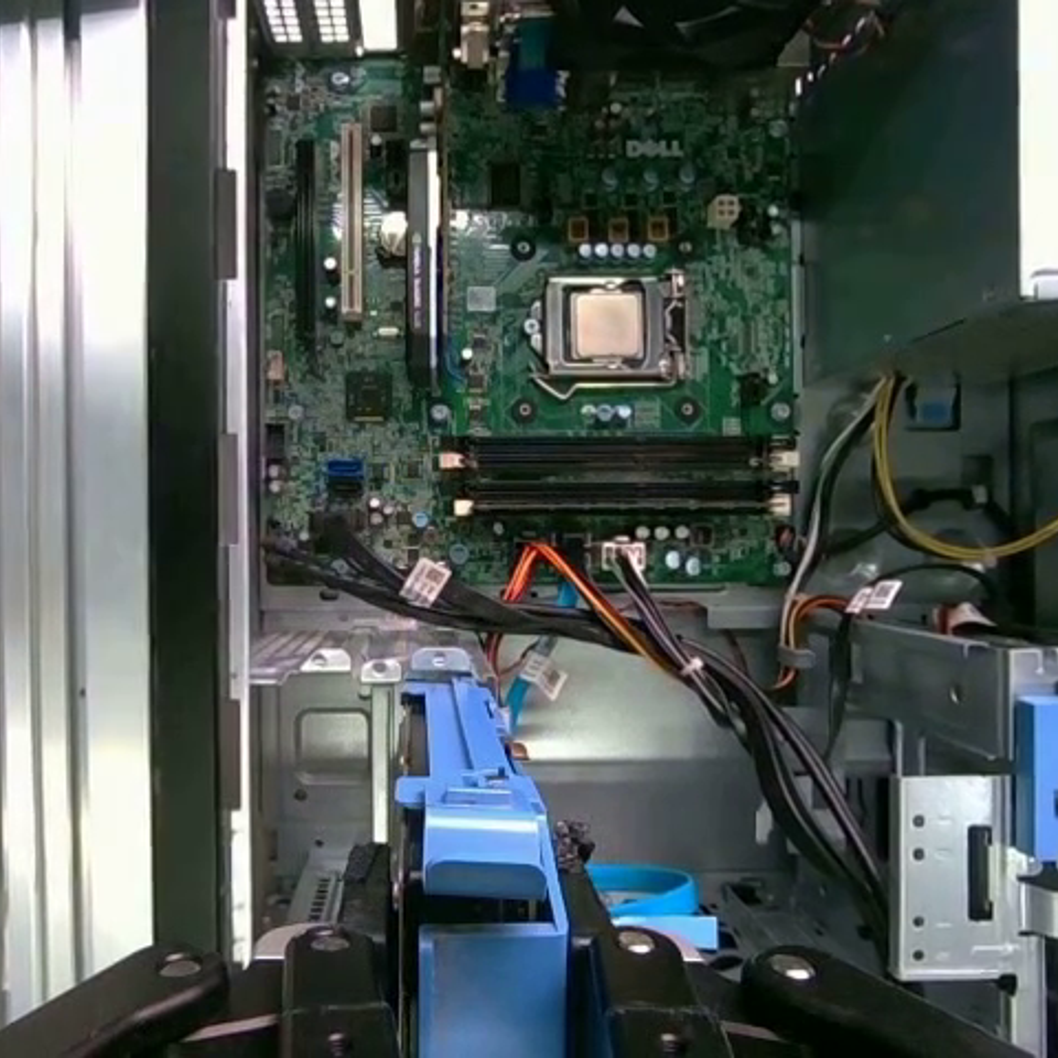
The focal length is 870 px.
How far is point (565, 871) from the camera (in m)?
0.135
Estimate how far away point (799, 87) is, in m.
0.398
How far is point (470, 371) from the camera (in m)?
0.400
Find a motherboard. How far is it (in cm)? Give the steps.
Location: (527, 307)
Edge pixels: (263, 306), (790, 306)
Span in pixels = 790 − 263 = 527 px
True span ≈ 24.3 cm
Depth = focal length × true span ÷ span in pixels = 870 × 24.3 ÷ 527 = 40.1 cm
